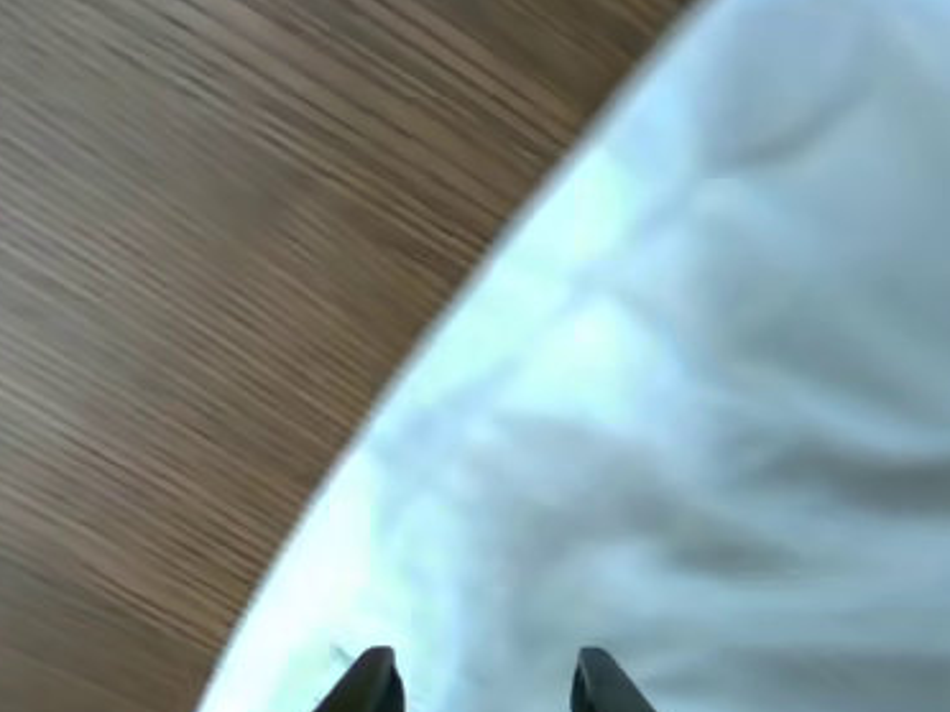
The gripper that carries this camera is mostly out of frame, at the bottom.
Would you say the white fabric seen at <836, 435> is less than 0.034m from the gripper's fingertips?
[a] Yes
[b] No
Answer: [b]
